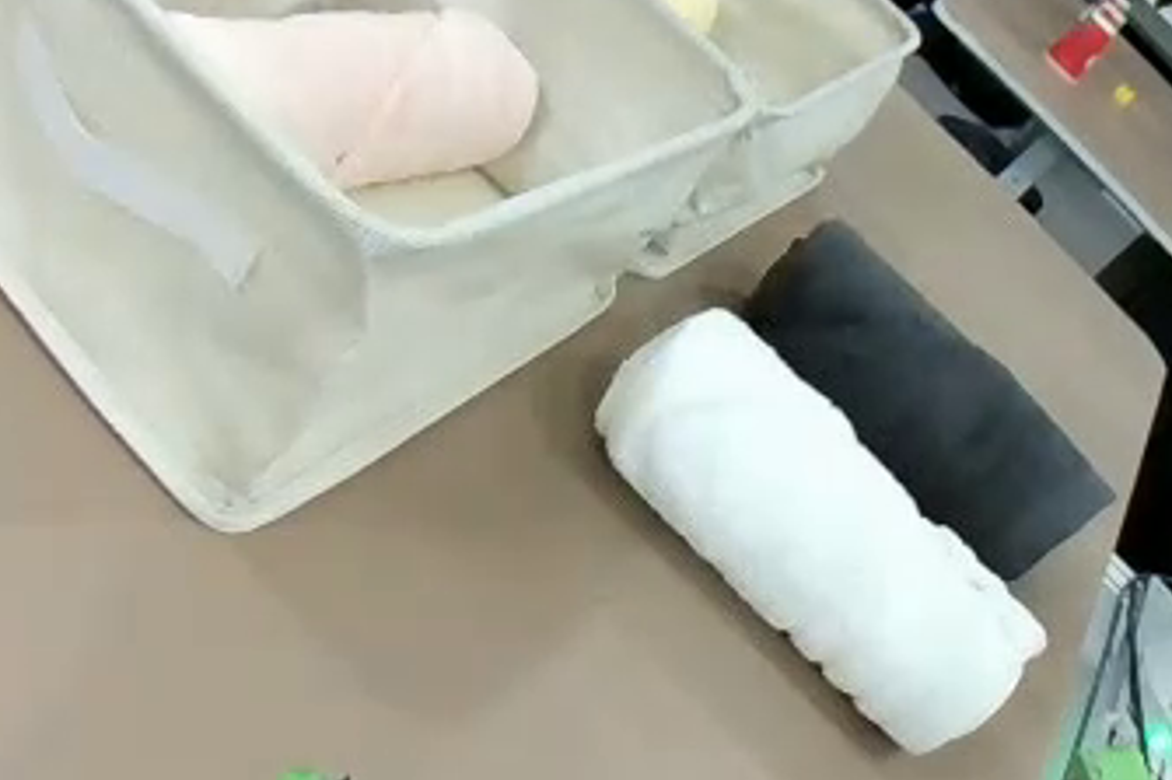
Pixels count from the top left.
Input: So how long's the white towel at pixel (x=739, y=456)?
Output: 20.6 cm
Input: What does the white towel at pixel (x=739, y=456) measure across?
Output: 7.8 cm
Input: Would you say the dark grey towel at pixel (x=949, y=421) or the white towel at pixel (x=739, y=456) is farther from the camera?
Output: the dark grey towel
